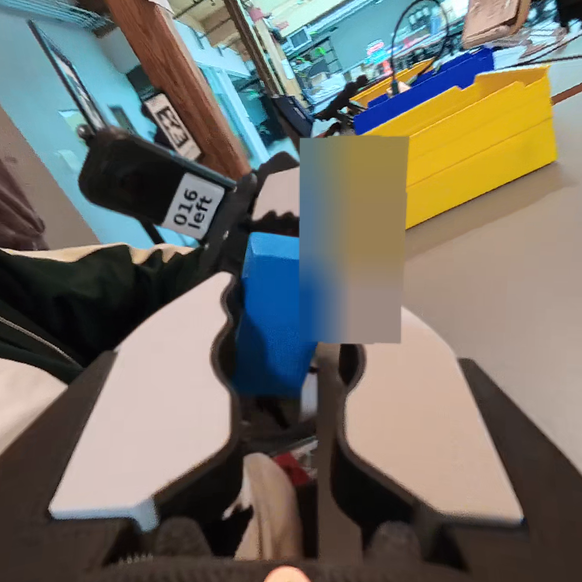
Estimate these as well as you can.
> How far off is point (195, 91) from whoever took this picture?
179.3 centimeters
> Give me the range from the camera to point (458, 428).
7.7 centimeters
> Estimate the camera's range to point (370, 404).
8.2 centimeters
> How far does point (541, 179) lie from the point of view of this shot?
47.0 centimeters
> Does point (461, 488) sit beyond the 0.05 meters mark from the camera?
yes
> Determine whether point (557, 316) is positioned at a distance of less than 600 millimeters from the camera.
yes
